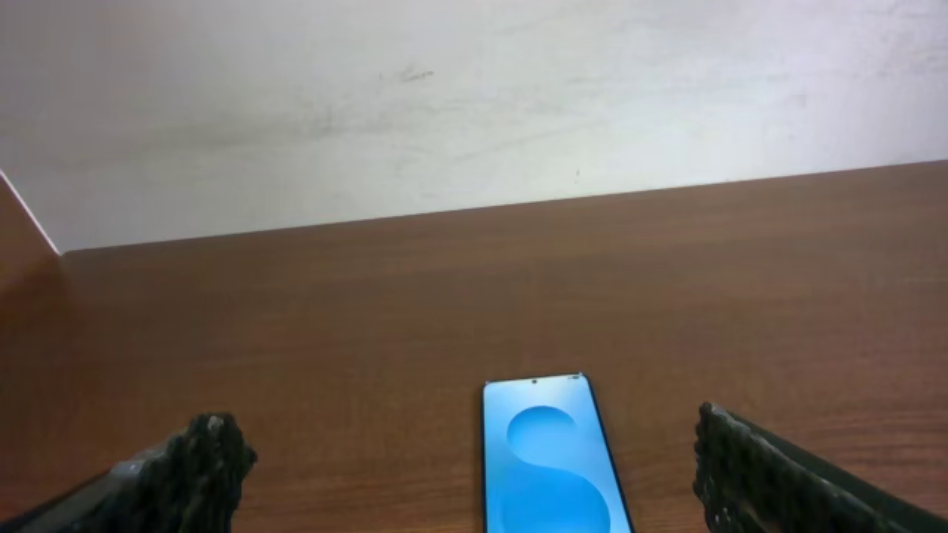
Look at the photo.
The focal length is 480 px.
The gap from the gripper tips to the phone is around 19.4 cm.
